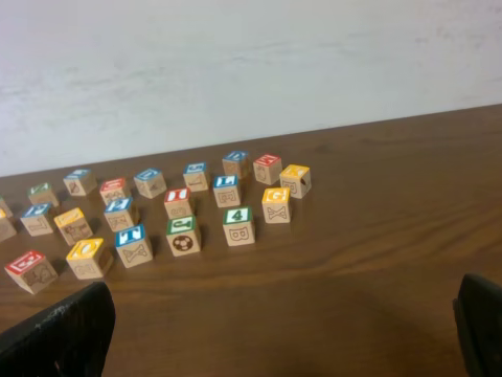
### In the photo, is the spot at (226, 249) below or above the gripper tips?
above

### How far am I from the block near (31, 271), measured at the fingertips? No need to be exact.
14 inches

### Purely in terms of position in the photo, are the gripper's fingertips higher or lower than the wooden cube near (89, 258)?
lower

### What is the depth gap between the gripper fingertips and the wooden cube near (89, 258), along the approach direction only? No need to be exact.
8 inches

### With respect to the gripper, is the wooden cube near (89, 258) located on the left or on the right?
left

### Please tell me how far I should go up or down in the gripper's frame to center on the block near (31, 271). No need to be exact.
down by 6 inches

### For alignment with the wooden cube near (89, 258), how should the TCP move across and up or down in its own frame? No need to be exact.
left by 8 inches / down by 5 inches

